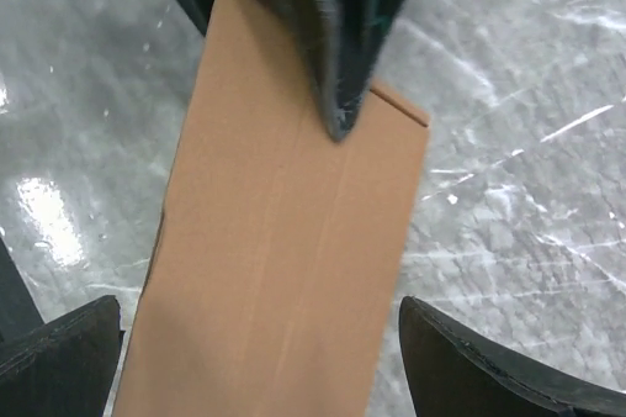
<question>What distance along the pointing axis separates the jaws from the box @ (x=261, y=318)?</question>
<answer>2.9 cm</answer>
